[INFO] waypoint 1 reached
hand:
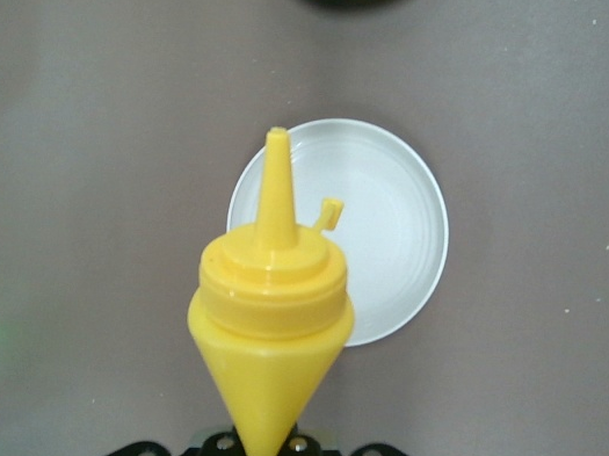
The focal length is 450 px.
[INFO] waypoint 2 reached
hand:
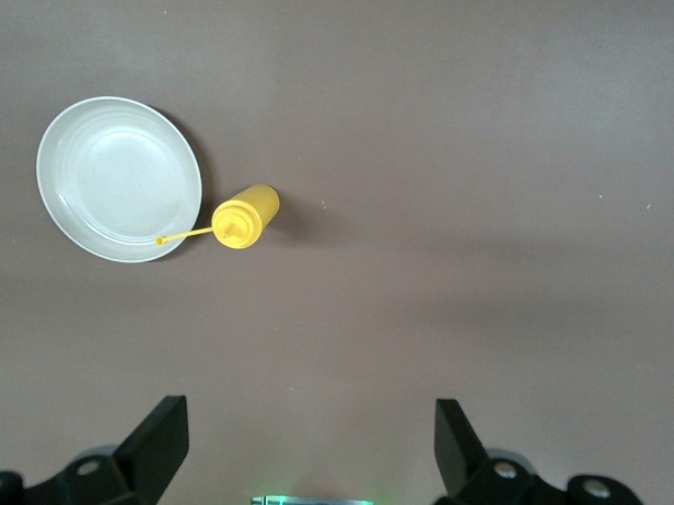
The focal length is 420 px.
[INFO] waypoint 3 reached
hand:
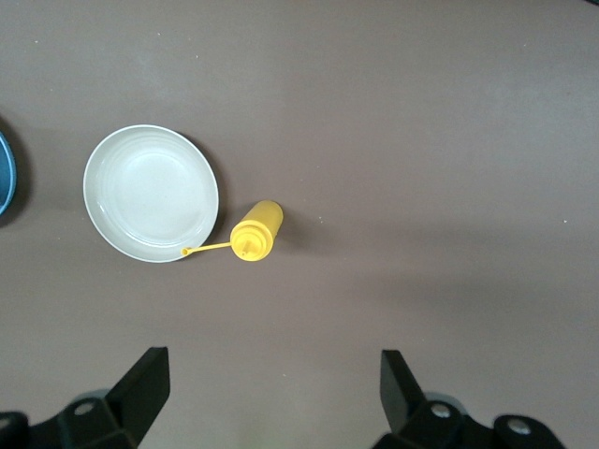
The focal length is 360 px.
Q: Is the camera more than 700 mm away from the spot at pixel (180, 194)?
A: no
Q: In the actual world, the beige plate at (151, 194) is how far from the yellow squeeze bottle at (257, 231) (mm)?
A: 233 mm
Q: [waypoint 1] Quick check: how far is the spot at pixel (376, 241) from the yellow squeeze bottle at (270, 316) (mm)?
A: 301 mm
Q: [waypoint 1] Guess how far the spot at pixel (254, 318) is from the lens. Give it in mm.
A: 107 mm
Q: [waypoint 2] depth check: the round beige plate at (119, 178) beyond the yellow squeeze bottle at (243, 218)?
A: yes
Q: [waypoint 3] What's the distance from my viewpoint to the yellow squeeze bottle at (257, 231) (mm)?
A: 389 mm
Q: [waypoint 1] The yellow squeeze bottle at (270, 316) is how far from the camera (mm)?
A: 107 mm
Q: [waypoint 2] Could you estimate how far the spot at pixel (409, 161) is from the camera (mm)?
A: 519 mm
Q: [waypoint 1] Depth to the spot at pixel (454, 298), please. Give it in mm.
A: 388 mm
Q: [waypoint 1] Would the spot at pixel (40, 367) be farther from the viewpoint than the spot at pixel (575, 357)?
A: yes
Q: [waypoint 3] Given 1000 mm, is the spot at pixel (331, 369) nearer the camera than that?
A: yes
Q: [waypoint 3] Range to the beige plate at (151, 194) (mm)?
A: 534 mm
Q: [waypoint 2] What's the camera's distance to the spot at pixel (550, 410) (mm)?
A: 610 mm
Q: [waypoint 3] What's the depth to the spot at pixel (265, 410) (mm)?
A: 618 mm
